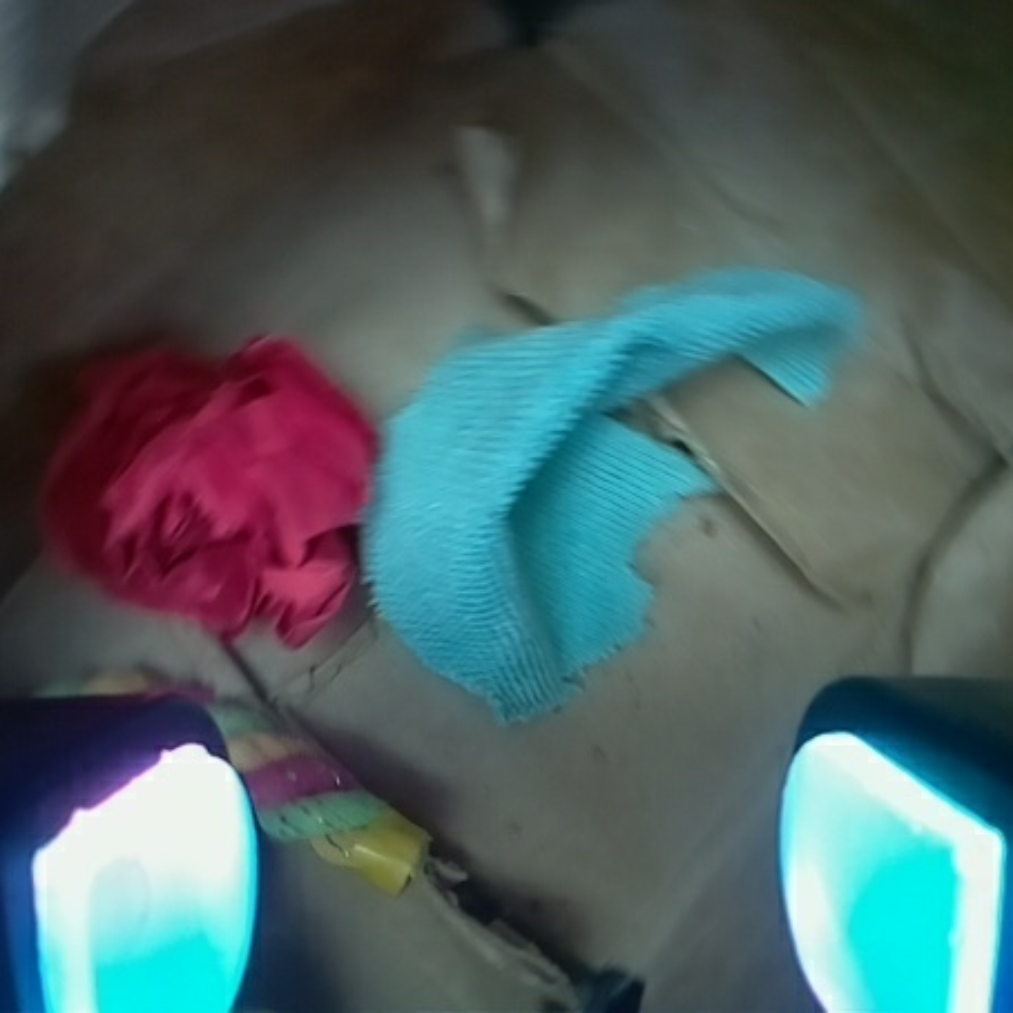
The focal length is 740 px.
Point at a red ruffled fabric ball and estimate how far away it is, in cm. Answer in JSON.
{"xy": [217, 489], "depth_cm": 12.0}
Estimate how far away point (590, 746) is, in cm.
16.9
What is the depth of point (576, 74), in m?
0.161
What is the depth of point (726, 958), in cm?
16.4
